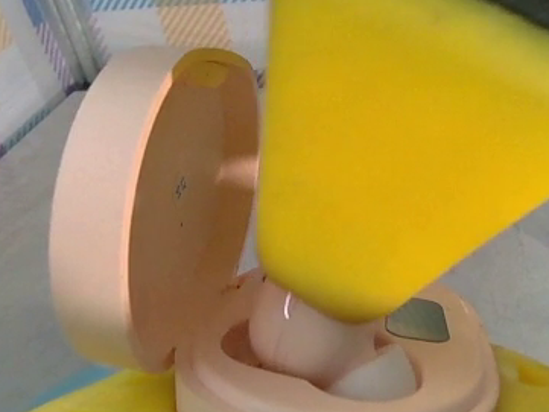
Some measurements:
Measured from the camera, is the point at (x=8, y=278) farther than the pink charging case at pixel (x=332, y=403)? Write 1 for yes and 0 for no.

1

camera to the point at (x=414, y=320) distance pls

approximately 78 millimeters

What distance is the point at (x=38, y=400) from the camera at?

approximately 386 millimeters

